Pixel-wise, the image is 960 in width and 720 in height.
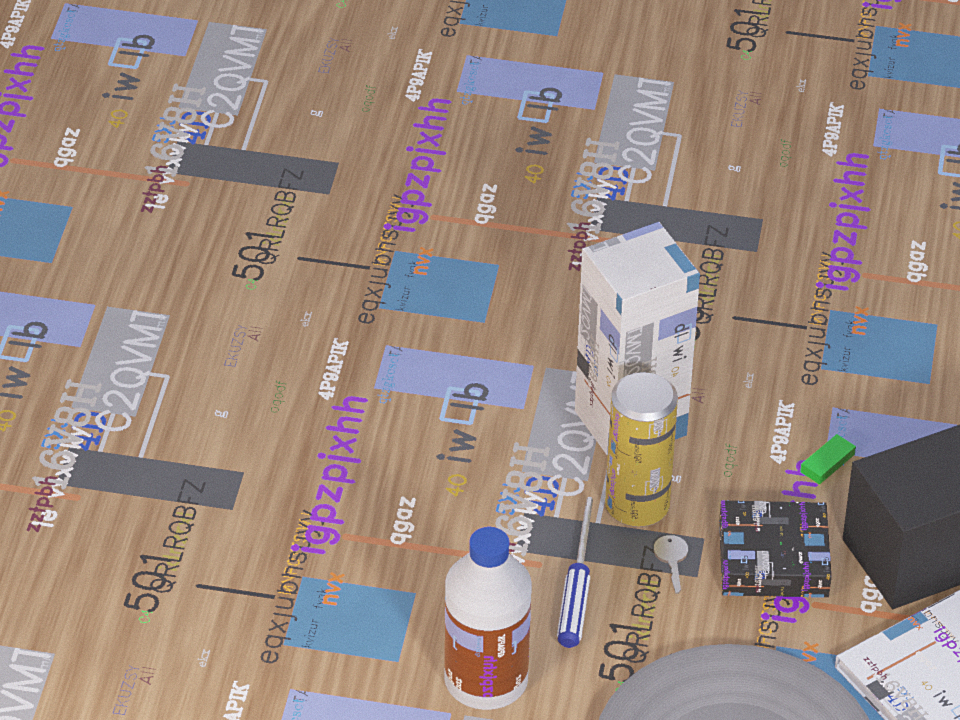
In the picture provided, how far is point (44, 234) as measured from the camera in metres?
3.195

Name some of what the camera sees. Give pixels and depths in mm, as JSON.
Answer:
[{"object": "bottle", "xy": [487, 623], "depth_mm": 2756}, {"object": "box", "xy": [634, 322], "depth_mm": 2902}]

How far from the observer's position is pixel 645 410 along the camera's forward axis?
2.872 metres

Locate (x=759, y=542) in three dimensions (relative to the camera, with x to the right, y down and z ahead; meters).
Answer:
(0.224, 0.146, 2.919)

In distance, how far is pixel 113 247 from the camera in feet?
10.447

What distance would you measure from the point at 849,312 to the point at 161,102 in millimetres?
663

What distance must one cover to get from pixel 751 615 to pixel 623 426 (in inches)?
7.23

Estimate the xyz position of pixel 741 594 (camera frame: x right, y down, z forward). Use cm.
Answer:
(20.9, 18.8, 291.3)

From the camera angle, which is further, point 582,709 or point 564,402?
point 564,402

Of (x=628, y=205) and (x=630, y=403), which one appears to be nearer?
(x=630, y=403)

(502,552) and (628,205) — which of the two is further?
(628,205)

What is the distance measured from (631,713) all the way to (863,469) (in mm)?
273

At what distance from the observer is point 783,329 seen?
312.5cm

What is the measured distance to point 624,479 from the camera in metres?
2.924

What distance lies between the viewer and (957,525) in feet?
9.402

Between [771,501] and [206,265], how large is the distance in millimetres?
559

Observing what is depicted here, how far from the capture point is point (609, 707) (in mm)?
2810

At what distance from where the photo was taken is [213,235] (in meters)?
3.197
